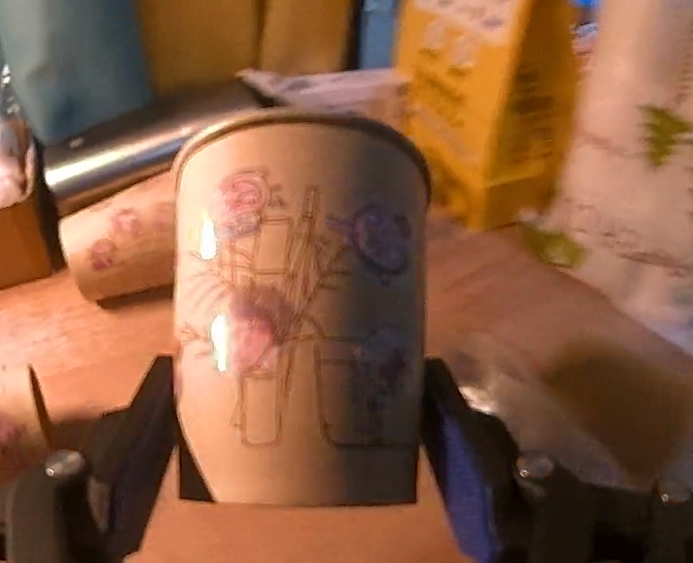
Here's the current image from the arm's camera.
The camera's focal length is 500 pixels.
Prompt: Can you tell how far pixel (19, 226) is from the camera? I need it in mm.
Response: Depth: 256 millimetres.

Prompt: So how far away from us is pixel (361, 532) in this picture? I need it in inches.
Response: Roughly 7.8 inches.

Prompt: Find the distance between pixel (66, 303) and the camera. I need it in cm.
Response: 27.5 centimetres or so.

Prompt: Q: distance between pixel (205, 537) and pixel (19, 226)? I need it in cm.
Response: Best guess: 21.1 centimetres.

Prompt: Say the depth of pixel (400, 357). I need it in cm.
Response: About 9.8 centimetres.

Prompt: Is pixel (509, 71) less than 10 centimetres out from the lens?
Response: nope

